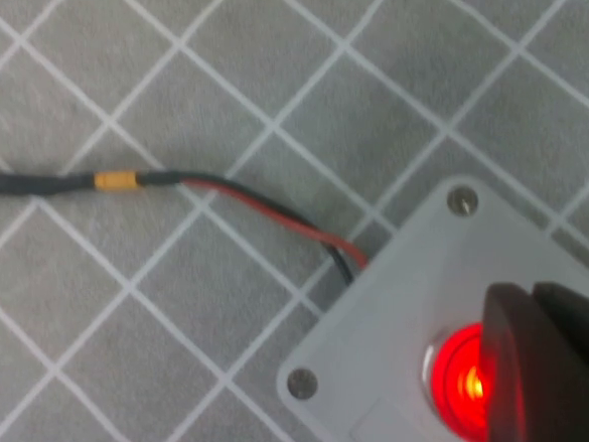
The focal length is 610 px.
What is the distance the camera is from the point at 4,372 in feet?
0.747

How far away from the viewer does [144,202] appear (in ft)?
0.757

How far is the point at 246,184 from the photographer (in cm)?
22.7

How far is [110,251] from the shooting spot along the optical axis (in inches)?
9.04

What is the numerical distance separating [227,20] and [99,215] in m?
0.090

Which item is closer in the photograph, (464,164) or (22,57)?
(464,164)

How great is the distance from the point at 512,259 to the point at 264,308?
0.288ft

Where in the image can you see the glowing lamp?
(460,383)

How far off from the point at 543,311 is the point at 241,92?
0.522 ft

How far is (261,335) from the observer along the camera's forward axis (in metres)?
0.219

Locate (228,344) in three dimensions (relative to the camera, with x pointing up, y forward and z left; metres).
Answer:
(-0.045, 0.220, 0.024)

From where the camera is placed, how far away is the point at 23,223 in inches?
9.25

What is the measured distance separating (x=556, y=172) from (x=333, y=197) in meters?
0.078

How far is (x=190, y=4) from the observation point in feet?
0.784

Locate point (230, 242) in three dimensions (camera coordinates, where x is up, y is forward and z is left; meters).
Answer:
(-0.008, 0.225, 0.024)

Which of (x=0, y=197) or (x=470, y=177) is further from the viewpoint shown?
(x=0, y=197)

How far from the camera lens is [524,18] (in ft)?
0.736
